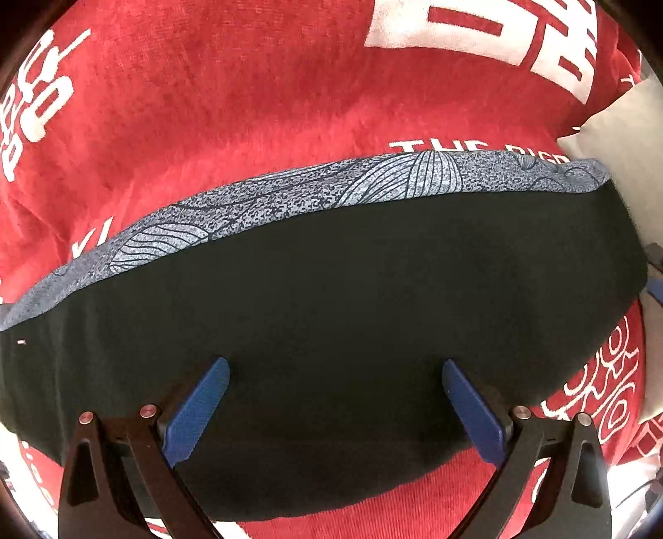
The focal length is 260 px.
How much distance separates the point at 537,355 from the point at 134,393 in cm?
24.6

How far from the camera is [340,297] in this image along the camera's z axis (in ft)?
0.422

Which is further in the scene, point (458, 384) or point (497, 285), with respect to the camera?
point (497, 285)

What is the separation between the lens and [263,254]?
0.450 ft

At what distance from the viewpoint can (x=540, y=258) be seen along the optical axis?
12.3 centimetres

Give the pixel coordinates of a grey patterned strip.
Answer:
[290, 191]

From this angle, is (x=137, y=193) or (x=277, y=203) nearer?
(x=277, y=203)

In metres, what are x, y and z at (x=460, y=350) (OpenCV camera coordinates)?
(0.064, 0.034, 0.115)

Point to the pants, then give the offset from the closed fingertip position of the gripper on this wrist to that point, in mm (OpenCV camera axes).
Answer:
[332, 332], offset (-1, -11, -6)

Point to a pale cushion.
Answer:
(613,137)

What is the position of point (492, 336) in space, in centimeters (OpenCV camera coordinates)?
(8.3, 2.8, 11.4)

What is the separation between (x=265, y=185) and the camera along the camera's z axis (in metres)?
0.147

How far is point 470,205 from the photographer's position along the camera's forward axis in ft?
0.455

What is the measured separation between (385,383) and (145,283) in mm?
158

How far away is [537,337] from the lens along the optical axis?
0.359ft

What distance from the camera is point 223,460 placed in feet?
0.349

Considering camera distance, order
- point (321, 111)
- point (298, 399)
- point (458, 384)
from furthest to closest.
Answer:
1. point (321, 111)
2. point (298, 399)
3. point (458, 384)

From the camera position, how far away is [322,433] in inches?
4.36

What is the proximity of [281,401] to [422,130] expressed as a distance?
22.4cm

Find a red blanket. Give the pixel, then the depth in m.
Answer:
[207, 125], 0.171 m
